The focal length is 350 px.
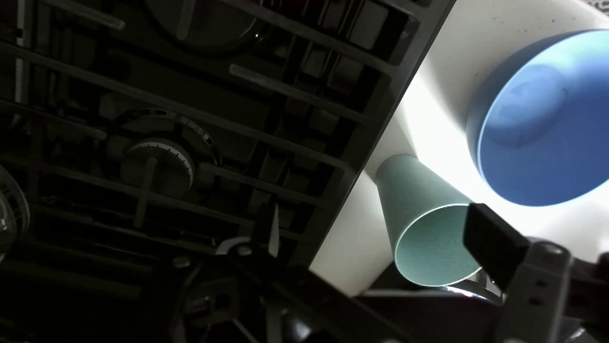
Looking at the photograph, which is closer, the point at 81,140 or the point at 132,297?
the point at 81,140

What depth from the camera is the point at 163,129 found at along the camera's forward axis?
1.232ft

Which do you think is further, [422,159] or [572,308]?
[422,159]

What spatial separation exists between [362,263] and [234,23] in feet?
1.07

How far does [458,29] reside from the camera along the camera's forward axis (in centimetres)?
33.3

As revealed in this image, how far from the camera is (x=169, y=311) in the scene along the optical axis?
0.286ft

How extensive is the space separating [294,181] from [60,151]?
25.0cm

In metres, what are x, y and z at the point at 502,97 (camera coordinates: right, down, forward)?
(0.206, -0.079, 0.367)

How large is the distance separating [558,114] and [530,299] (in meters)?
0.38

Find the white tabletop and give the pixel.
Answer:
[350, 249]

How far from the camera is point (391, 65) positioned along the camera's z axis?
0.31 metres

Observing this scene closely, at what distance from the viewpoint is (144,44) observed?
325mm

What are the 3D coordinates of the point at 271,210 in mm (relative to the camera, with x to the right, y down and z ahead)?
(-15, 16, 148)

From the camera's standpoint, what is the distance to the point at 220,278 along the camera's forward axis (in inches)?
4.38

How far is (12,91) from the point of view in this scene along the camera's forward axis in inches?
12.80

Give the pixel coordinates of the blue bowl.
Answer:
(556, 138)

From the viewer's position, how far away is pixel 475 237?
15.1 centimetres

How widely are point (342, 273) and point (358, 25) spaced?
0.31 m

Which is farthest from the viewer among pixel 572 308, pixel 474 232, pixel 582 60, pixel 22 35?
pixel 582 60

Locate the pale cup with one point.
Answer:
(423, 221)
